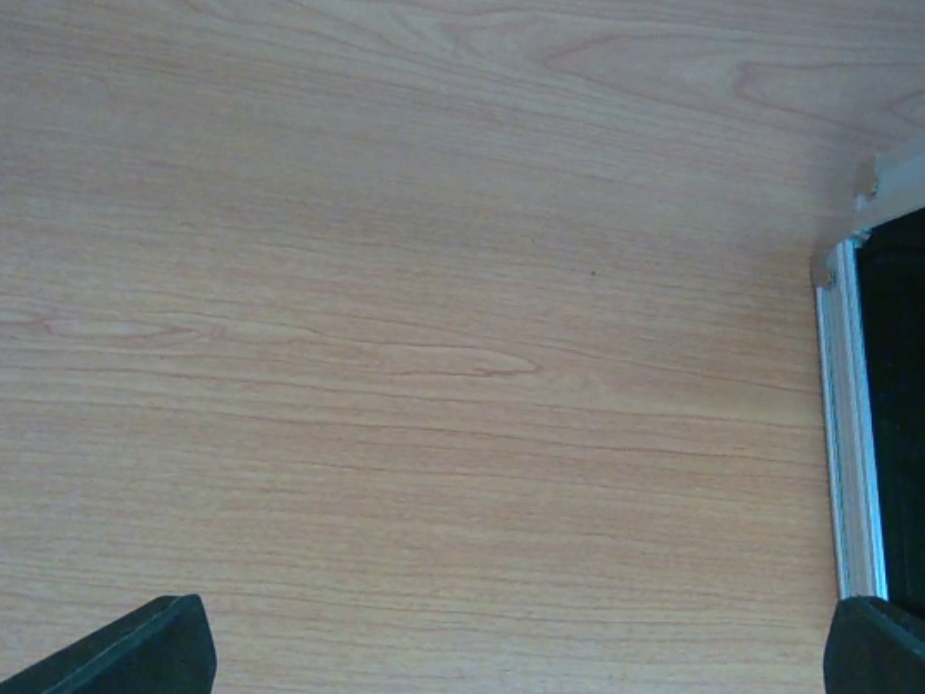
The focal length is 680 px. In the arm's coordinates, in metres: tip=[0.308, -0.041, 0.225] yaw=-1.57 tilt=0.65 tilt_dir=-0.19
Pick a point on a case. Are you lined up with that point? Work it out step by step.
Case: pixel (848, 427)
Spot straight below the gripper: (452, 565)
Offset right in the image ≈ 0.185 m
Offset up in the image ≈ 0.063 m
Image right, in the arm's axes = (cos(yaw), sin(yaw)) = (cos(-1.57), sin(-1.57)) = (0.001, -1.000)
Image up, in the arm's axes = (-sin(yaw), cos(yaw)) = (1.000, 0.001)
Move = offset right × image right + offset up × image up = 0.185 × (0.001, -1.000) + 0.063 × (1.000, 0.001) = (0.063, -0.185) m
Goal = tip + move = (0.308, -0.041) + (0.063, -0.185) = (0.371, -0.226) m
Length of the move = √(0.063² + (-0.185)²) = 0.195 m
Lined up (within 0.02 m)? 0.195 ≥ 0.02, so no
